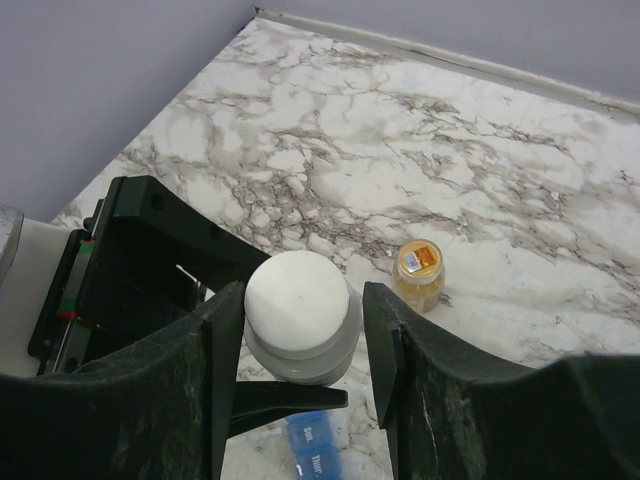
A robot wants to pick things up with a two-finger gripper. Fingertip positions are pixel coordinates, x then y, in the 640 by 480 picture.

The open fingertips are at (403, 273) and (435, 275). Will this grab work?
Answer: No

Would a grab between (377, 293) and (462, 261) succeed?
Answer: Yes

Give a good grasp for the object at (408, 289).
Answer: [[384, 271], [455, 278]]

